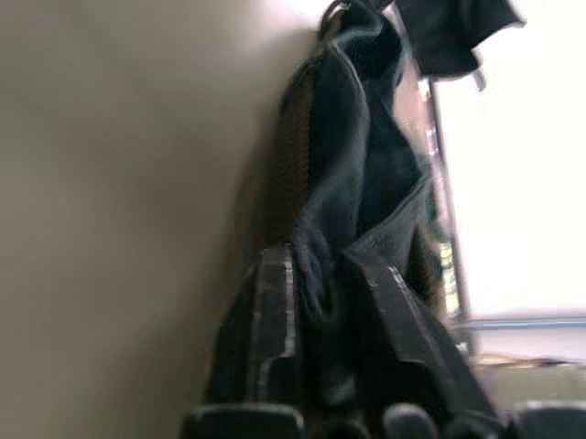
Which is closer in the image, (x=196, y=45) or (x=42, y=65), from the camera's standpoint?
(x=42, y=65)

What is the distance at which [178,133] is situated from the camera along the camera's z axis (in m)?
0.132

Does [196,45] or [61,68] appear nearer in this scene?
[61,68]

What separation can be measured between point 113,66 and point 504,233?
39.70 inches

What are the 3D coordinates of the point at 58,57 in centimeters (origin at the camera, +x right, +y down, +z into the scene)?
(-6.5, -4.5, 9.8)

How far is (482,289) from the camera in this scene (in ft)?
2.906

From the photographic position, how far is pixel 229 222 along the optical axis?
145 mm

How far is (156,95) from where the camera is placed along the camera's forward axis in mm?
126

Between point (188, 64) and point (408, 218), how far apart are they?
10.7 centimetres

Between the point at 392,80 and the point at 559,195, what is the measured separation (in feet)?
3.050

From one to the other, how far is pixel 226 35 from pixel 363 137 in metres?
0.089

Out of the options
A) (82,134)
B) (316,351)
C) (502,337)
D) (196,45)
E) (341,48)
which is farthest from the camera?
(502,337)

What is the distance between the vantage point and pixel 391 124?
0.186m

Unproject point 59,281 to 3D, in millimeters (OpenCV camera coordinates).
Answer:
(-59, 16, 89)

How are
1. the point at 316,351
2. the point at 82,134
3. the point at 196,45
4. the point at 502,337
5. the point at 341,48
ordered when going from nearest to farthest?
the point at 316,351, the point at 82,134, the point at 196,45, the point at 341,48, the point at 502,337

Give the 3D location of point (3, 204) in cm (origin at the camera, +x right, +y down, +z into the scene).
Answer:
(-6.7, -0.3, 8.1)

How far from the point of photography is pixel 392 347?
2.40 inches

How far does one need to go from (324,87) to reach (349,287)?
0.111 metres

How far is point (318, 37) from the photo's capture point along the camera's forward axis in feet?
0.939

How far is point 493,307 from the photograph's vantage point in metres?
0.862

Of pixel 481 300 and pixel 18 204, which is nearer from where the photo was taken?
pixel 18 204

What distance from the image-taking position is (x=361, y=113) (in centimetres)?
14.8

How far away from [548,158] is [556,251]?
0.260m
